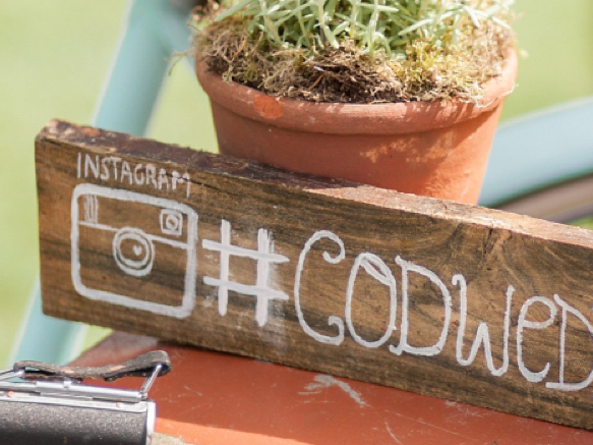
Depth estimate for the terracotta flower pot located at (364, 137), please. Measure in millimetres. 1048
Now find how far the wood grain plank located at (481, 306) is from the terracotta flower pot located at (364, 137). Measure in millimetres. 89
